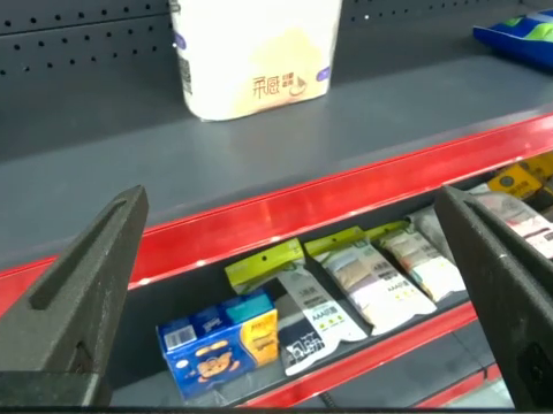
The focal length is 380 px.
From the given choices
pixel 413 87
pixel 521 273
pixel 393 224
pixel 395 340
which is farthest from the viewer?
pixel 393 224

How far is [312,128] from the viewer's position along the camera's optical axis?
1.181 ft

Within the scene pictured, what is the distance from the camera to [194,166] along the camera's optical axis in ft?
1.030

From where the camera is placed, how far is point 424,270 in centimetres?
72.6

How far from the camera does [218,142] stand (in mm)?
342

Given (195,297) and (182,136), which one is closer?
(182,136)

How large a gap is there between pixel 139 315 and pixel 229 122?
1.579 feet

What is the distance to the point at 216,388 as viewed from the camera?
581 mm

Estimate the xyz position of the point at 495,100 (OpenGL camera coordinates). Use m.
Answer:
(0.232, 0.113, -0.399)

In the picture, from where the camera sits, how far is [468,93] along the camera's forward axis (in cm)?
41.2

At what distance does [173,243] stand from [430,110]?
0.285 meters

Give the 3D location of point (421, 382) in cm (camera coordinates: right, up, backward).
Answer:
(38.0, -46.2, -98.0)

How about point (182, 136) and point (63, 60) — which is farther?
point (63, 60)

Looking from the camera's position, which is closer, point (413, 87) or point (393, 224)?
point (413, 87)

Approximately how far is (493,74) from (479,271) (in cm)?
44.4

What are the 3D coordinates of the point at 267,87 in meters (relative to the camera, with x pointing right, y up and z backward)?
(-0.008, 0.117, -0.367)

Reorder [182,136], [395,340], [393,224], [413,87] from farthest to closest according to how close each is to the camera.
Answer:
[393,224] → [395,340] → [413,87] → [182,136]

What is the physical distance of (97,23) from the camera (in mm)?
443

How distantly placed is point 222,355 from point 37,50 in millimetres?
462

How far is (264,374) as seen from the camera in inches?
23.42

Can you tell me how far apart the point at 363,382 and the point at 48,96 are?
946 mm

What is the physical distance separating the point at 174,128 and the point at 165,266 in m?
0.151

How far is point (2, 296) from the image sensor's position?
0.242m
